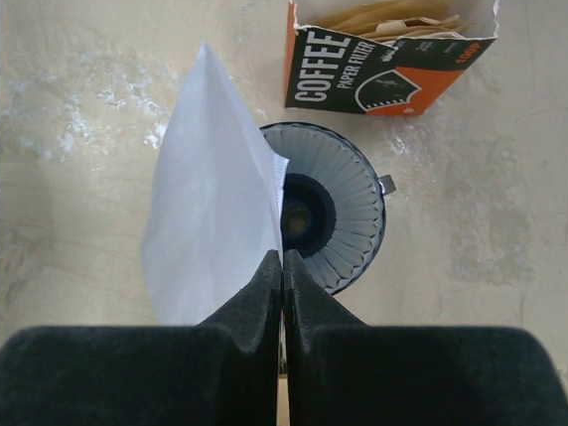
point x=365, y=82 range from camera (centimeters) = 31.2
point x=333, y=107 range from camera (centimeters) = 36.2
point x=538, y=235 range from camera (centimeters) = 37.1
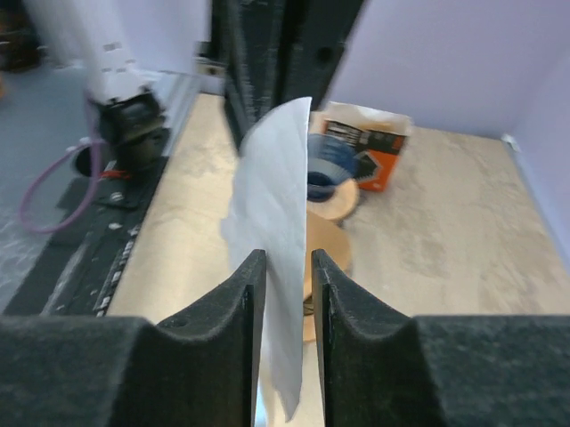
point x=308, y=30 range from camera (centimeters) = 14.1
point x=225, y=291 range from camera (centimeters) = 9.7
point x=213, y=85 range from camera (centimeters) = 79.5
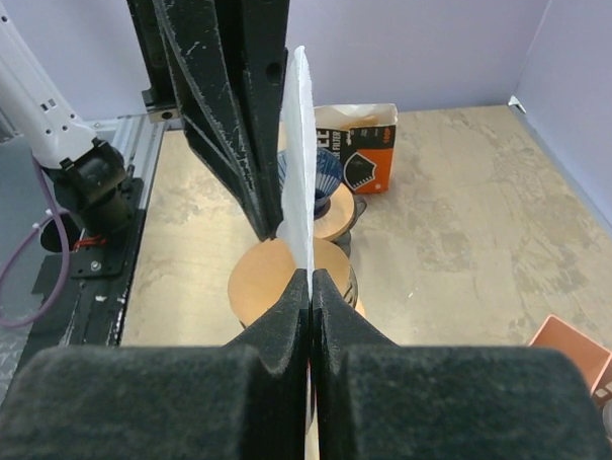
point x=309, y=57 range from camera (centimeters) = 75.3
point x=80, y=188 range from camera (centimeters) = 50.2
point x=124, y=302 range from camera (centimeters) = 53.4
